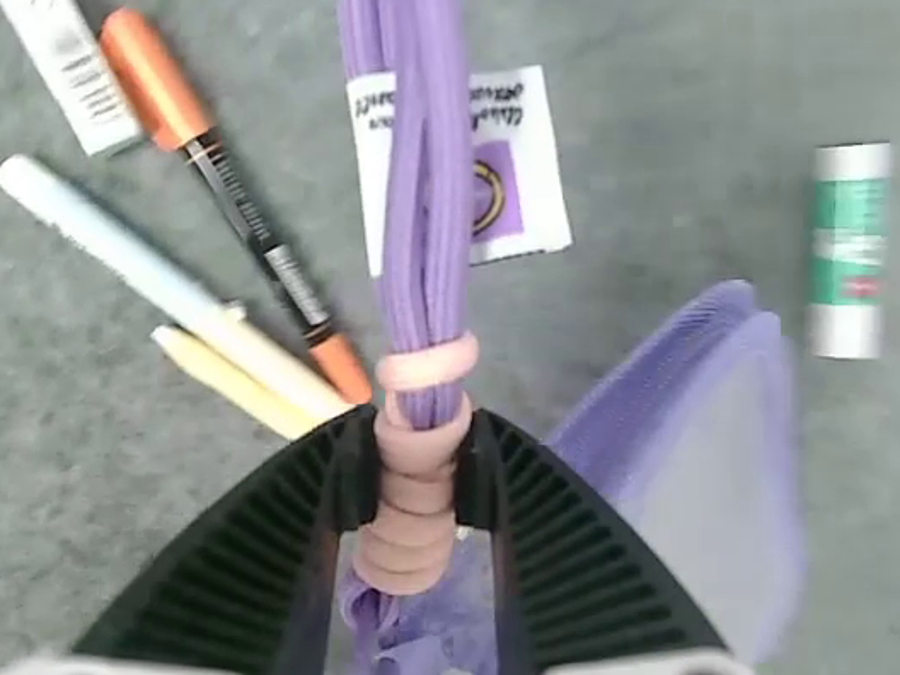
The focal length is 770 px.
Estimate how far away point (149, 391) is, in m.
0.251
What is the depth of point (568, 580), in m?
0.093
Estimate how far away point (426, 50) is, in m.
0.104
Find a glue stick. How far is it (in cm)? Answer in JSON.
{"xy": [849, 249], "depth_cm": 30.0}
